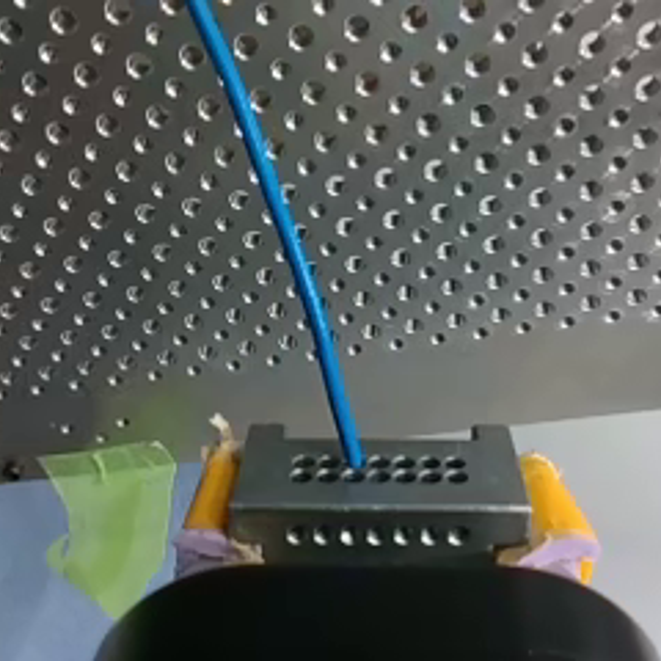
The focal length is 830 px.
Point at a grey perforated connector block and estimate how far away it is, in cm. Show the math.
Position in the image: (433, 502)
Opposite edges: (235, 493), (527, 497)
Apparent size = √((527 - 235)² + (497 - 493)²) = 292 px
Real size ≈ 3.9 cm
Distance from the camera = focal length × real size / apparent size = 830 × 3.9 / 292 = 11.1 cm
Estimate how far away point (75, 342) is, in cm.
39.2
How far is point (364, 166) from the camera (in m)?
0.327
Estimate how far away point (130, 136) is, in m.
0.319
